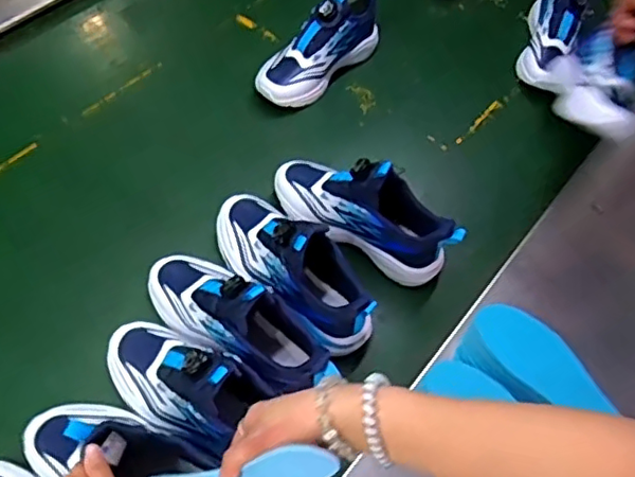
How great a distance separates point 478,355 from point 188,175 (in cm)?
47.5

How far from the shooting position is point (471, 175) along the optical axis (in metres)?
0.930

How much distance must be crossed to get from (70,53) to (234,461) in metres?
0.715

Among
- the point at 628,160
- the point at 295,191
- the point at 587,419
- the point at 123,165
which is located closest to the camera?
the point at 587,419

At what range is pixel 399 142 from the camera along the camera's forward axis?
0.923 metres

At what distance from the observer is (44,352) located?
706 mm

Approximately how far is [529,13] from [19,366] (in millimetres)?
953

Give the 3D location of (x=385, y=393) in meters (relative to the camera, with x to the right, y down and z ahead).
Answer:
(0.048, 0.110, 0.441)

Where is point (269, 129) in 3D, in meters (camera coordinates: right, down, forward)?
(-0.072, -0.163, 0.935)

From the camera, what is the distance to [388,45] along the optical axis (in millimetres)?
1003

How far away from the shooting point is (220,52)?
98.7 centimetres

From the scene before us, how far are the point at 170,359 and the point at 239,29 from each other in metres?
0.588

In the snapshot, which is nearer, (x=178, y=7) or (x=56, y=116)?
(x=56, y=116)

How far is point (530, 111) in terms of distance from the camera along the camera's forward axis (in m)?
0.927

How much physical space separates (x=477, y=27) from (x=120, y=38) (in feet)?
1.920

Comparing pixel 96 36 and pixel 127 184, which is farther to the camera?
pixel 96 36

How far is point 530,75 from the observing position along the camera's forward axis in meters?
0.975

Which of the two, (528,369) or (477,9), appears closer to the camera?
(528,369)

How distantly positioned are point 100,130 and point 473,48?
60.7 centimetres

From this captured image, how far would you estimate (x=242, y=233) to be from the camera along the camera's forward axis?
0.759m

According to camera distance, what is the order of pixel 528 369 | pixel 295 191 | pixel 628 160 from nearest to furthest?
pixel 528 369, pixel 295 191, pixel 628 160

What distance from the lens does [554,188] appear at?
905 mm

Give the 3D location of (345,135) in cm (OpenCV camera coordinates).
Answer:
(4.2, -15.3, 92.4)
